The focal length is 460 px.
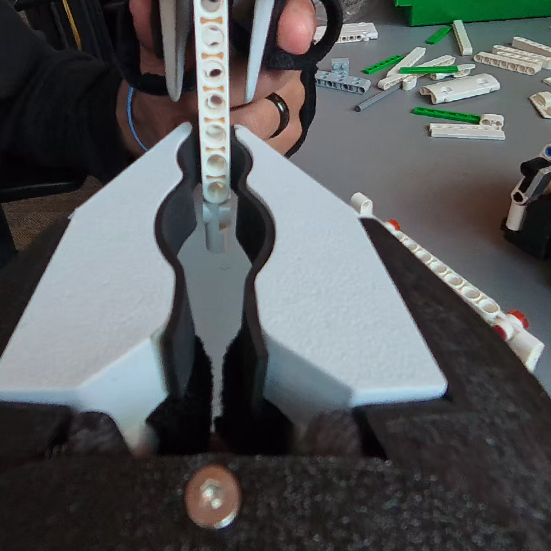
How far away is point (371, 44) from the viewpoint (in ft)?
1.568

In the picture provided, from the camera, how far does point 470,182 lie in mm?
310

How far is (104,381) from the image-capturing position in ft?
0.221

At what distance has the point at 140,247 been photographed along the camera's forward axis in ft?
0.282

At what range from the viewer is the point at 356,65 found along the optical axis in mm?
445

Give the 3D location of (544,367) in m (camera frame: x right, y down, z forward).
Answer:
(0.112, 0.034, 0.225)

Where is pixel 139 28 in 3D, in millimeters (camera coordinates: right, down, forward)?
(-52, -94, 155)

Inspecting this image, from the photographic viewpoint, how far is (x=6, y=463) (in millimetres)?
59

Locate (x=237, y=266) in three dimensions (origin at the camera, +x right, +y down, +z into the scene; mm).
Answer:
(-23, -9, 271)

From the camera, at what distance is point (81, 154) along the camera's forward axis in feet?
1.108

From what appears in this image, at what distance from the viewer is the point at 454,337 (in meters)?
0.078

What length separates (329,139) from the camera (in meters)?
0.356

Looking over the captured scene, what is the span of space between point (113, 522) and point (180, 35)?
134 millimetres
